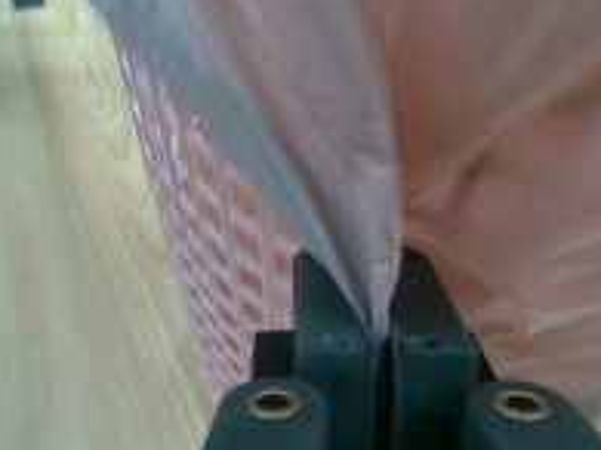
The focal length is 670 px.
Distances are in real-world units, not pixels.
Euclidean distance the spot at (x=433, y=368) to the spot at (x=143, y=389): 20.4 centimetres
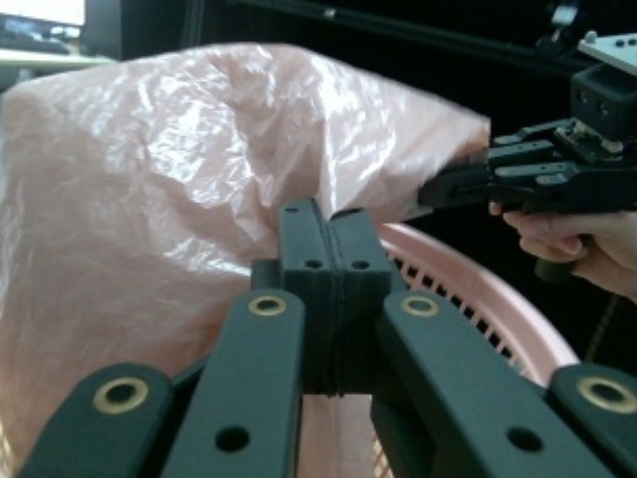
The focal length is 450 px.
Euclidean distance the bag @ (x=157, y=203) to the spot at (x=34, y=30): 201.5 centimetres
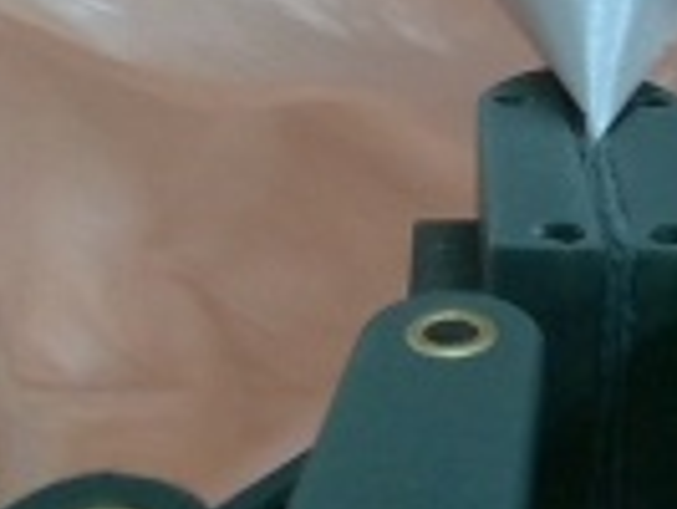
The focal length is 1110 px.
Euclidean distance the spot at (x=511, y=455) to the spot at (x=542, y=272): 2.3 centimetres
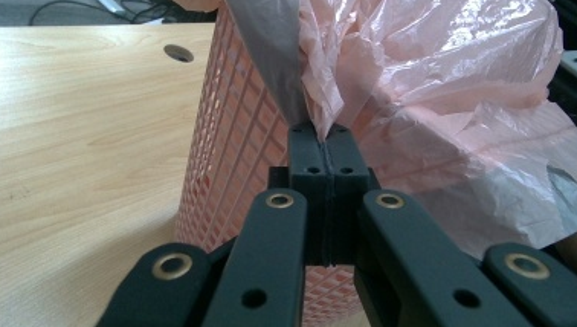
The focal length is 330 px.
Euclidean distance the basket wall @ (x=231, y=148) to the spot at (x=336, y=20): 8.5 centimetres
